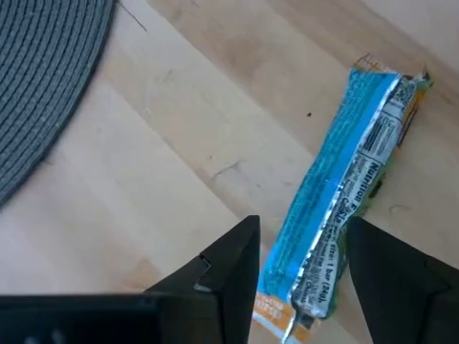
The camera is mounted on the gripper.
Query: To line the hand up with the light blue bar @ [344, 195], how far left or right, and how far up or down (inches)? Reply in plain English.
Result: The move is 0.7in right and 0.2in up.
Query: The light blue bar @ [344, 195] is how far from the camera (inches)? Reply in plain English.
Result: Estimated at 4.9in.
